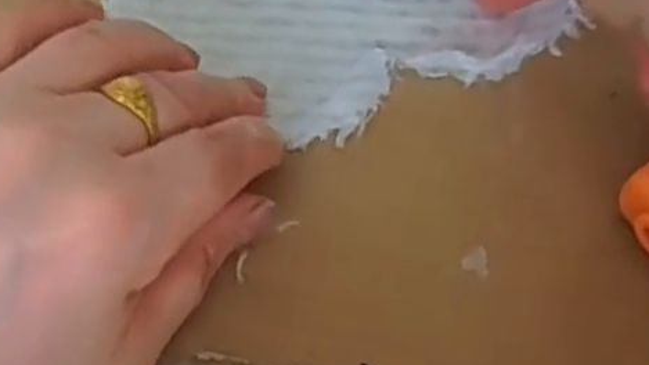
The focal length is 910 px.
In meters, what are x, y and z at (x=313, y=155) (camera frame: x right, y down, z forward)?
(-0.003, -0.008, 0.263)

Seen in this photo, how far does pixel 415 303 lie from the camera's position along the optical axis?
24.5 cm

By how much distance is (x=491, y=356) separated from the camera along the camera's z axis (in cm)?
24.0

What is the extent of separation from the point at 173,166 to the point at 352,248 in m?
0.07

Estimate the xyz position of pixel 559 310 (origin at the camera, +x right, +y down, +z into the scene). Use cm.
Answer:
(6.1, 3.3, 24.4)

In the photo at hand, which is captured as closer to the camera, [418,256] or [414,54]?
[418,256]

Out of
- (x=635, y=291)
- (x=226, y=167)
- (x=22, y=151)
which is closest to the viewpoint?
(x=22, y=151)

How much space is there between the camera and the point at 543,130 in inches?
10.59

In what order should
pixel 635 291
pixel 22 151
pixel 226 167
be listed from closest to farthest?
pixel 22 151 < pixel 226 167 < pixel 635 291

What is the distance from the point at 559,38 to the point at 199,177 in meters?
0.14

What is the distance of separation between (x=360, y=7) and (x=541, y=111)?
0.07 meters

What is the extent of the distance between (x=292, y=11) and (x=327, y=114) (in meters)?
0.04

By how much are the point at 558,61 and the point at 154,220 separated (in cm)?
14.6

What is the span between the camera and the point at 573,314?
243 mm

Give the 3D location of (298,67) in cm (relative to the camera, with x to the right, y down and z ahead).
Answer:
(-0.8, -3.5, 27.8)

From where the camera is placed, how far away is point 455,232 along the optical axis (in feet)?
0.83

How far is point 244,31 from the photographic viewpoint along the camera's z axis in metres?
0.28

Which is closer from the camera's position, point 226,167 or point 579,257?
point 226,167

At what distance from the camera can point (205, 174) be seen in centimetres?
20.8

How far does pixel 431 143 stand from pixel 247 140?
64 mm

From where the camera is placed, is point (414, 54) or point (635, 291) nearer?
point (635, 291)

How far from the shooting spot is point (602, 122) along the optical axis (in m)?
0.27

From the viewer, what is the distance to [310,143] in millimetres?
264
